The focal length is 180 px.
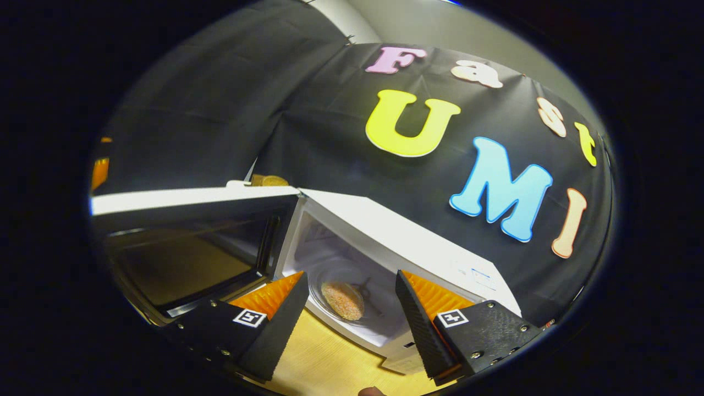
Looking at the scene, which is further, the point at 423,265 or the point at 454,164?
the point at 454,164

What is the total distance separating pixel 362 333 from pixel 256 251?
0.255m

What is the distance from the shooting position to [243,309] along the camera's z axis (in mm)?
65

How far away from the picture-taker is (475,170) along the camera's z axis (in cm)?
46.0

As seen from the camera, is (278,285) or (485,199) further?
(485,199)

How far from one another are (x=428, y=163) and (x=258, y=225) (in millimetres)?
532

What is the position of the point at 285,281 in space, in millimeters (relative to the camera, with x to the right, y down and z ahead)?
(-53, 71, 119)

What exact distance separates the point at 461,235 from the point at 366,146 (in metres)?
0.498

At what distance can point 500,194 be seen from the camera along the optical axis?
1.361ft

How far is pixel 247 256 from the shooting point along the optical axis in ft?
0.788

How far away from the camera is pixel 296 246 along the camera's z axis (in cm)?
31.7

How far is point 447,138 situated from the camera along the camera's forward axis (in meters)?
0.505

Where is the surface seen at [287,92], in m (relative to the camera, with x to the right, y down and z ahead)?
(-0.364, -0.702, 0.769)

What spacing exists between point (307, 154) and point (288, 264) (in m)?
0.577

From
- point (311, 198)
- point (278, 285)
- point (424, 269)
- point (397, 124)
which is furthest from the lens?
point (397, 124)

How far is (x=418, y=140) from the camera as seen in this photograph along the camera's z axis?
53.2 centimetres

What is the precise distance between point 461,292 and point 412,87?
2.605ft

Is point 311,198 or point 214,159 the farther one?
point 214,159

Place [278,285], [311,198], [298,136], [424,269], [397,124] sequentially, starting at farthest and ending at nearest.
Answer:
[298,136], [397,124], [311,198], [424,269], [278,285]

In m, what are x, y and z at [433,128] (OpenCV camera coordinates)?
(0.280, -0.288, 0.514)

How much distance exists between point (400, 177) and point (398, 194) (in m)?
0.065

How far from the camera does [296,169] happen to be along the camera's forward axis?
760 millimetres

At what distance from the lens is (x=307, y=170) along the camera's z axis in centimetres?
74.3
